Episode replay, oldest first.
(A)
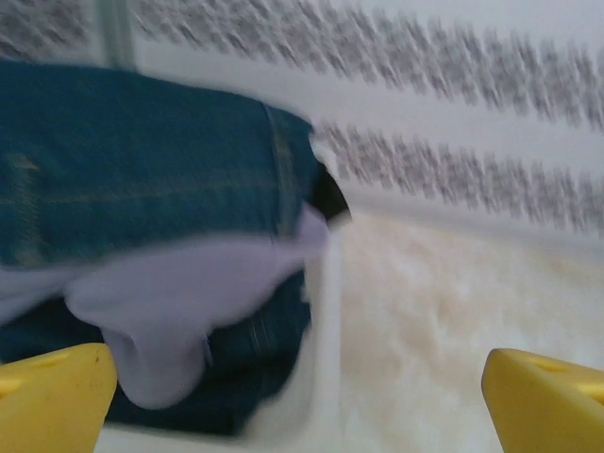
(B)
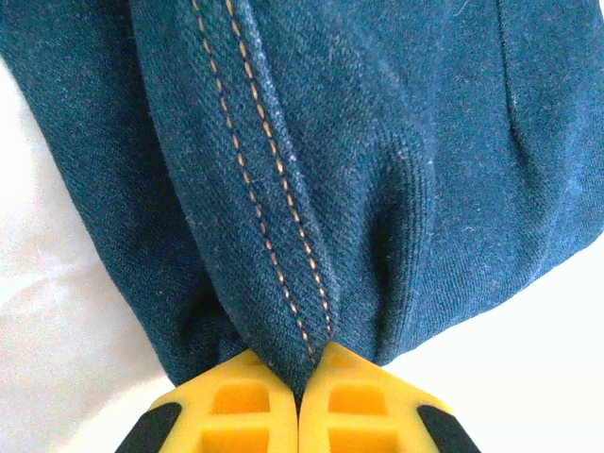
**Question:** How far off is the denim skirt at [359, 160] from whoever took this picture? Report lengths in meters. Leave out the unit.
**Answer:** 0.08

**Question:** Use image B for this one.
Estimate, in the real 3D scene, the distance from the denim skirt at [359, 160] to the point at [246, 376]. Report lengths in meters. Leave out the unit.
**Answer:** 0.05

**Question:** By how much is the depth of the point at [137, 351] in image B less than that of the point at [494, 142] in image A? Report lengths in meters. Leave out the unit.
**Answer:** 0.35

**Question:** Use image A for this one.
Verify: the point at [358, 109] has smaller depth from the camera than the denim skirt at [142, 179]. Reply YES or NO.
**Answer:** NO.

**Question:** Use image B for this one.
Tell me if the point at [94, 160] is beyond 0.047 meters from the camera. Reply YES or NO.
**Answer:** YES.

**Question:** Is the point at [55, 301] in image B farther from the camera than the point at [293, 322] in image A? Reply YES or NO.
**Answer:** NO.

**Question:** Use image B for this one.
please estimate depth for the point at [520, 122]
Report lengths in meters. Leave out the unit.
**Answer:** 0.14

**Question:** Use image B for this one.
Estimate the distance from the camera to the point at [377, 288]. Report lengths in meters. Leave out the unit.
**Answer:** 0.10

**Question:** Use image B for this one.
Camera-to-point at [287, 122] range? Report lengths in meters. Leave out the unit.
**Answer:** 0.07

